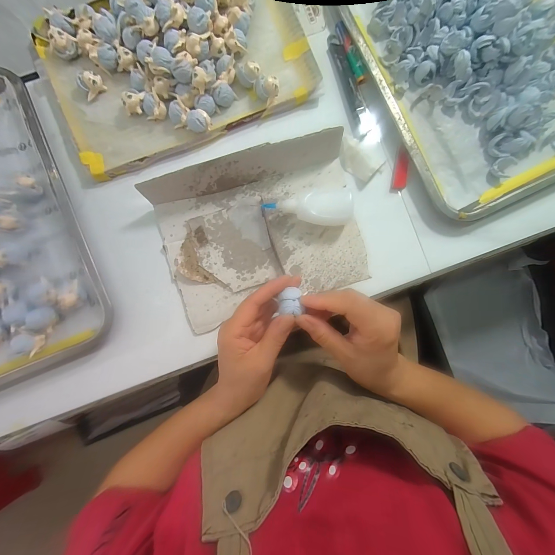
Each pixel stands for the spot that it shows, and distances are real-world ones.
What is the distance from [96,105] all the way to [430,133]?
1.387 ft

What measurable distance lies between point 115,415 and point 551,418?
53.83 inches

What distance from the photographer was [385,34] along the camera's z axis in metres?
0.324

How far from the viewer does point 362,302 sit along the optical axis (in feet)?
0.775

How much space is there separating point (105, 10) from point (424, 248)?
482 mm

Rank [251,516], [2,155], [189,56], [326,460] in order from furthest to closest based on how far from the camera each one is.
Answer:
[2,155]
[189,56]
[326,460]
[251,516]

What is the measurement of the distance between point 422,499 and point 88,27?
22.91 inches

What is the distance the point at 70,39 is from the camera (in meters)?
0.314

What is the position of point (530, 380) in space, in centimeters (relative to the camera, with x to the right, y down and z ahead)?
(62.6, 25.5, 64.9)

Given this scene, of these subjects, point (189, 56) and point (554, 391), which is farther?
point (554, 391)

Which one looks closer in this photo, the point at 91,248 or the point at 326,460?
the point at 326,460

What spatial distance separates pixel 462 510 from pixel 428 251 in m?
0.253

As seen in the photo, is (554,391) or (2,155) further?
(554,391)

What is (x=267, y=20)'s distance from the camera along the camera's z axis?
1.054 ft

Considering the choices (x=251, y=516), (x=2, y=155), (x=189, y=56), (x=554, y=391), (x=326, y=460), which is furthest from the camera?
(x=554, y=391)

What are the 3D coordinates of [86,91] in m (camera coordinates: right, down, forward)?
(-0.230, -0.224, 0.315)

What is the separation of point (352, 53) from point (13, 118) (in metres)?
0.426

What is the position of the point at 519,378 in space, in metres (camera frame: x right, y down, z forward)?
(0.606, 0.253, 0.658)

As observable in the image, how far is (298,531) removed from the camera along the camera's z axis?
7.27 inches

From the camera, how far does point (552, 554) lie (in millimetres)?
153

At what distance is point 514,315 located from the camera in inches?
25.92

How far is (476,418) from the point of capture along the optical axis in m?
0.290

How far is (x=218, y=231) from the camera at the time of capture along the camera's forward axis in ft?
1.058
